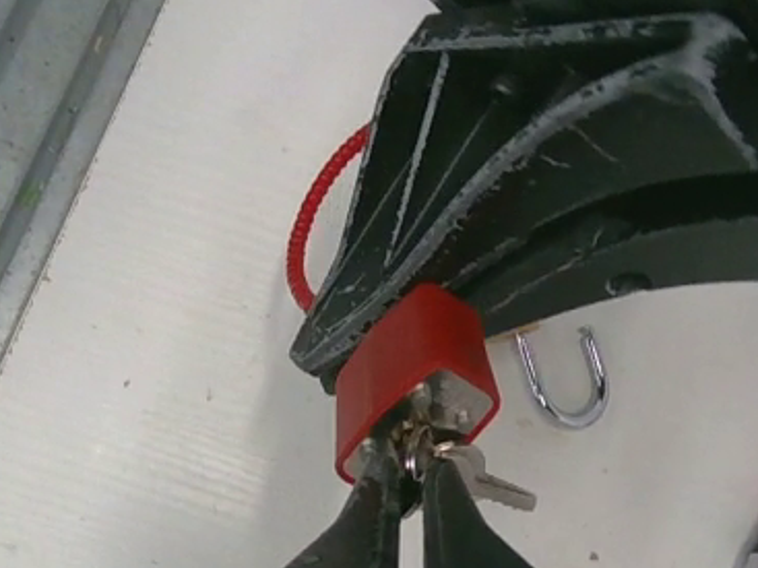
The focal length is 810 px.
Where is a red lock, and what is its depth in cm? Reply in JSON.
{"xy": [426, 350], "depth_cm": 15.3}
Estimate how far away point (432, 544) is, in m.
0.10
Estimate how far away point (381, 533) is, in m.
0.10
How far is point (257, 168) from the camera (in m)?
0.32
